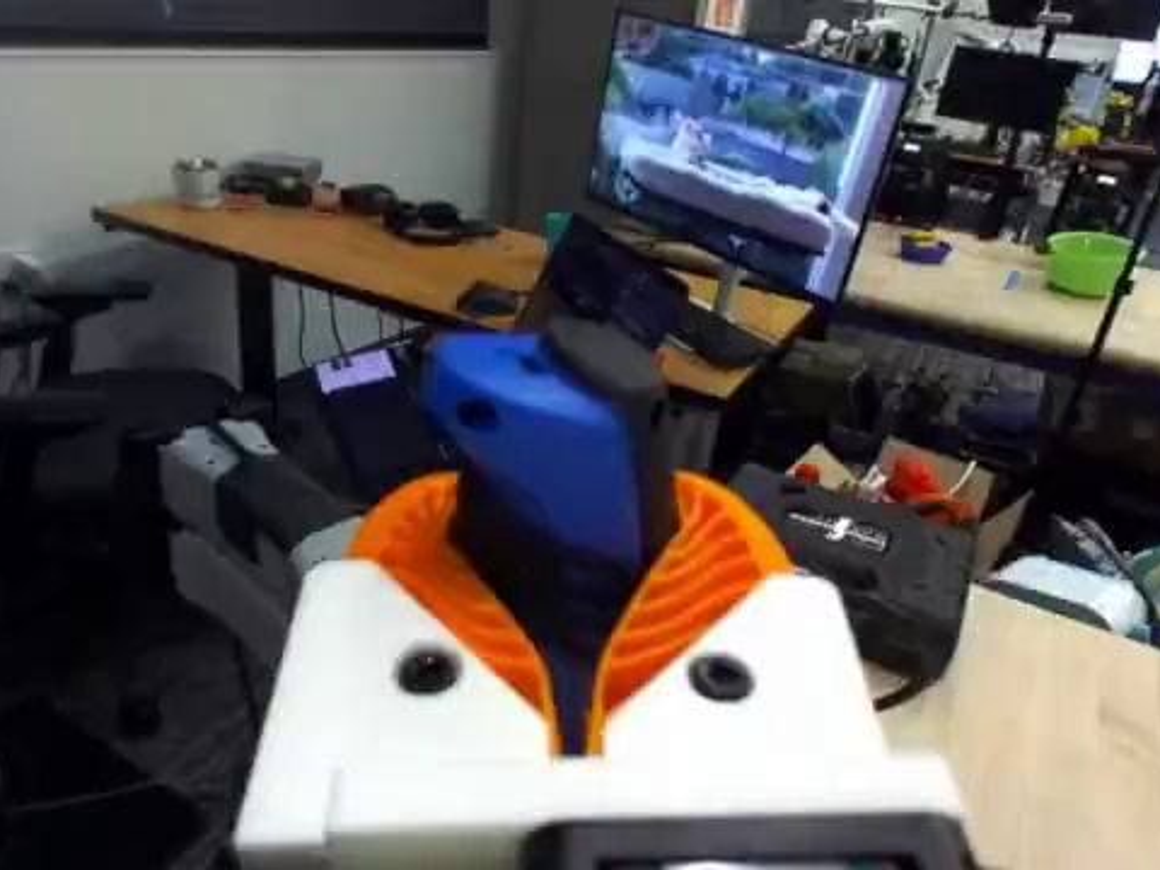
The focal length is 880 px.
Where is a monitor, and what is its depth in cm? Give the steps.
Location: (745, 129)
Edge pixels: (717, 252), (763, 47)
Span in the image = sqrt((763 - 717)^2 + (252 - 47)^2) = 210 px
Actual span: about 35.4 cm
Distance = focal length * actual span / span in the image = 880 * 35.4 / 210 = 148.3 cm
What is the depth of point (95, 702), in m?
1.79
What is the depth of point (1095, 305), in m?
2.21
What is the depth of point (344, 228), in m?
2.19
